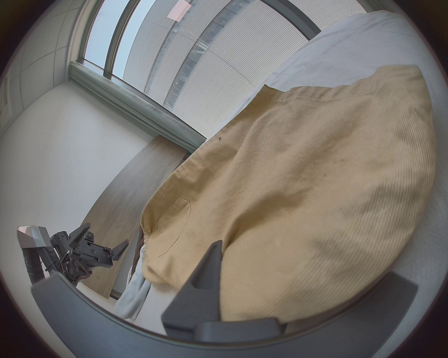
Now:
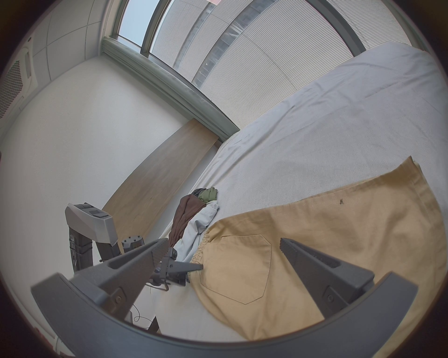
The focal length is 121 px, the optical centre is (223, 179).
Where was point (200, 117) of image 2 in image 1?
[165, 133]
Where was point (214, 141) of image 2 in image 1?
[182, 155]
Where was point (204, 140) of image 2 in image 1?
[172, 156]
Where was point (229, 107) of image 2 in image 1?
[193, 118]
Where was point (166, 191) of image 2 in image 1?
[134, 217]
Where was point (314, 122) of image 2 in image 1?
hidden
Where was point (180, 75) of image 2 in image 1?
[142, 93]
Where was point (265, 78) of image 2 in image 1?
[224, 82]
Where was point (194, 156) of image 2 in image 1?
[161, 174]
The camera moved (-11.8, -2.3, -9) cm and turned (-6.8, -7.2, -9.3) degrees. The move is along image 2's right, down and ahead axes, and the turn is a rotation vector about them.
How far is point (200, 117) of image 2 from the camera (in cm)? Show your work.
Match in image 1: (165, 133)
Lens distortion: too large to triangulate
Estimated depth ≈ 125.2 cm
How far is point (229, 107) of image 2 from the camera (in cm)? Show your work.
Match in image 1: (193, 118)
Lens distortion: too large to triangulate
Estimated depth ≈ 119.9 cm
